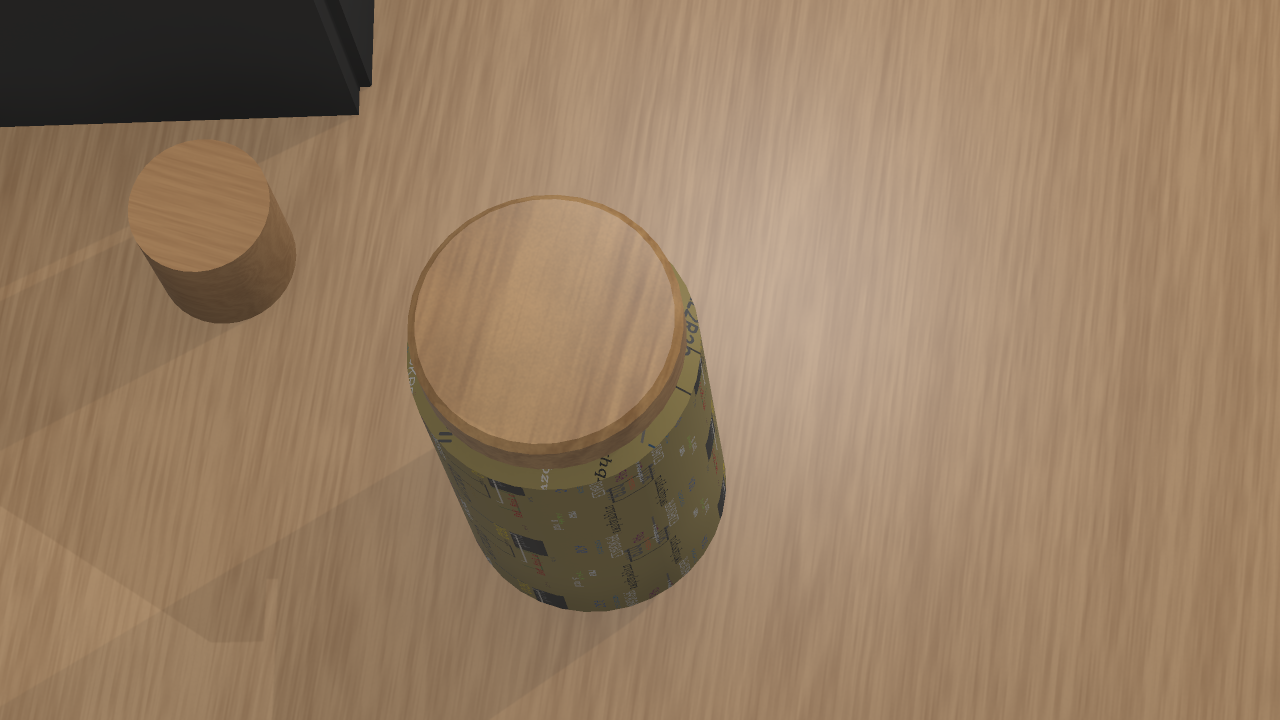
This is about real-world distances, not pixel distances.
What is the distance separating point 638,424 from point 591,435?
13mm

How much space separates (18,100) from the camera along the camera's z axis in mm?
927

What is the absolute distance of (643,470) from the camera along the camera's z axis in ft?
2.556

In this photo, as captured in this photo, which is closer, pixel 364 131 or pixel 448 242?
pixel 448 242

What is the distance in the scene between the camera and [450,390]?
2.493 ft

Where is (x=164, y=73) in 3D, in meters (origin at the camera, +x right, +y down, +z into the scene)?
(-0.135, -0.081, 0.910)

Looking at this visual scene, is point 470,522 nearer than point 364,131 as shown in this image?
Yes

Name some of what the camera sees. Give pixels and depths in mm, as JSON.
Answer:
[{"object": "cylinder", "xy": [212, 231], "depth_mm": 883}]

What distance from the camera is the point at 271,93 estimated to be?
92.2 cm

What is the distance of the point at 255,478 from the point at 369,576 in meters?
0.044

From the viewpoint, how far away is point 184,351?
36.01 inches

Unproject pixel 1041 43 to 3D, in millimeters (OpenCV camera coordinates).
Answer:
(116, -92, 926)

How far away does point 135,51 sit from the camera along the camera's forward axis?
896 millimetres

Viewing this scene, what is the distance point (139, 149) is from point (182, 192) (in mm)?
56

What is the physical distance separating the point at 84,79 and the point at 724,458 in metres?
0.213

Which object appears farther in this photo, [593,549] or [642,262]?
[593,549]

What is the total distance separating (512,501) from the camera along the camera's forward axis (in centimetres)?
78.5

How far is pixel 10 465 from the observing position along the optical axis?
2.976ft
